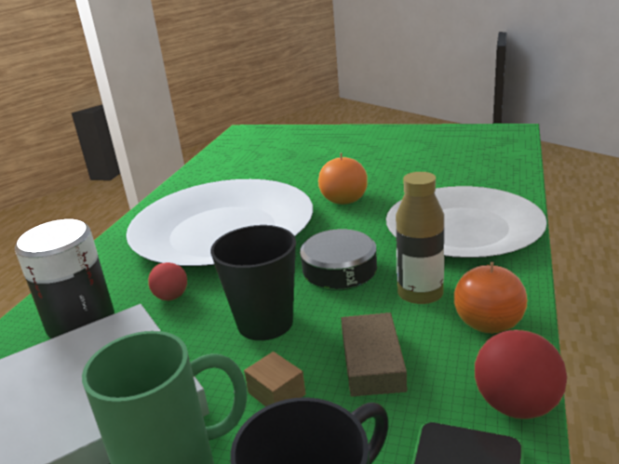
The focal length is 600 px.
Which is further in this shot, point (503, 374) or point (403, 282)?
point (403, 282)

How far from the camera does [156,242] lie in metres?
0.78

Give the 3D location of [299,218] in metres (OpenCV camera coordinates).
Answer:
(-0.014, -0.018, 0.780)

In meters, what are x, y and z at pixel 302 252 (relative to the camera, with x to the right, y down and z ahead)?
(-0.009, 0.023, 0.669)

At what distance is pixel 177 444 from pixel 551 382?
26.9 centimetres

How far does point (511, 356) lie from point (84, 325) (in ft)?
1.35

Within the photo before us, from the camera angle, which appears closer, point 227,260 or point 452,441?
point 452,441

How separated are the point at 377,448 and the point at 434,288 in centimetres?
22.4

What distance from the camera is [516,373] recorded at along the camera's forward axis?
44.1 cm

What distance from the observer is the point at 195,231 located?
80.5 cm

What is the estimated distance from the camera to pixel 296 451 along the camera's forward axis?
1.394ft

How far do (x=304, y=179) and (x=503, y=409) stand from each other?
54.9 centimetres

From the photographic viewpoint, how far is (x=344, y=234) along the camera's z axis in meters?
0.69

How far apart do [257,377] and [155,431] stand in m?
0.13

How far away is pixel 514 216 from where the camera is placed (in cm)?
74.9

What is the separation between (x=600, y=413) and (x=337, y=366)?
1.31 metres

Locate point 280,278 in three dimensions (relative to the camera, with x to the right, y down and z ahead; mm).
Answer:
(-27, 43, 554)

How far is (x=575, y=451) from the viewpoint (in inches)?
58.38

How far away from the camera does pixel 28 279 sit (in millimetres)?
582

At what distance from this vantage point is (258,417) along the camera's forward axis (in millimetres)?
395
